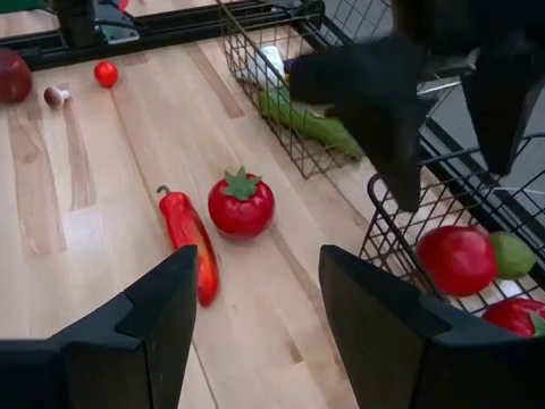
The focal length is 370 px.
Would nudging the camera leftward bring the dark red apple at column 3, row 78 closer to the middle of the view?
Yes.
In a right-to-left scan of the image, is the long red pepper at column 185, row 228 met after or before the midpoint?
After.
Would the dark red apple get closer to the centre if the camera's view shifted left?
Yes.
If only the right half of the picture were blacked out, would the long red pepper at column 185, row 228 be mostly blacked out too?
No.
